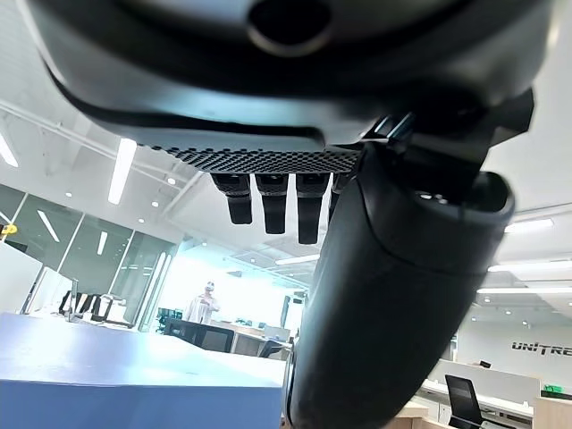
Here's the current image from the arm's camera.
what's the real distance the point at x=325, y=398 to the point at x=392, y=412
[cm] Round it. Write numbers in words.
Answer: two centimetres
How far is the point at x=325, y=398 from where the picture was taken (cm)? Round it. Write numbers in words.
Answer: seven centimetres
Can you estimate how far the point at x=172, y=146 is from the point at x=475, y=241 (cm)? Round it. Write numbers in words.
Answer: seven centimetres
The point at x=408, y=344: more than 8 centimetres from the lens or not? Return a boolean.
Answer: false
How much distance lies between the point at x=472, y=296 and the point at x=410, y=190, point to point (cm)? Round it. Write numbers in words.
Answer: three centimetres
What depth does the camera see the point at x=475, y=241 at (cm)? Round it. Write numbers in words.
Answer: five centimetres
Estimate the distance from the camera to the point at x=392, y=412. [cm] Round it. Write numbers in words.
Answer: seven centimetres
